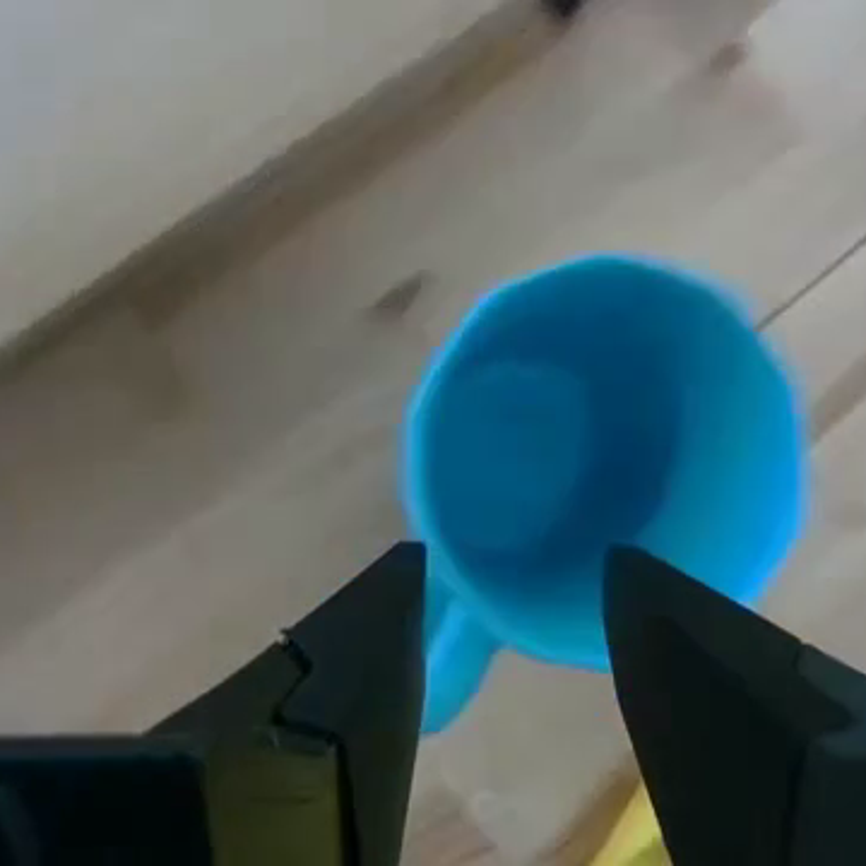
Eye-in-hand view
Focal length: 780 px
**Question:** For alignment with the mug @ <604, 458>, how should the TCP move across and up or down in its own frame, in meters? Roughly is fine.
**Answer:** 0.04 meters to the right, then 0.03 meters down

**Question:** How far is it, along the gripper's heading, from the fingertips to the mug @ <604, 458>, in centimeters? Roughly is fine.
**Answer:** 13 centimeters

